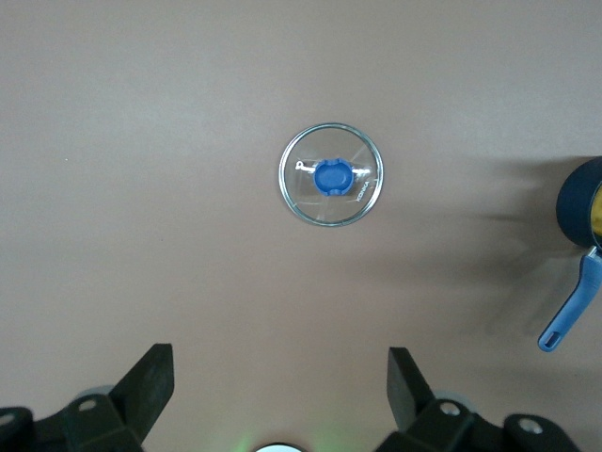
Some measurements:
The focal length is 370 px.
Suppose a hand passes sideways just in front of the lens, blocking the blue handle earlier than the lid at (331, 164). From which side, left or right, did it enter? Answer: right
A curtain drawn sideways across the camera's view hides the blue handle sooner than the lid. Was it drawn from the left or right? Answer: right
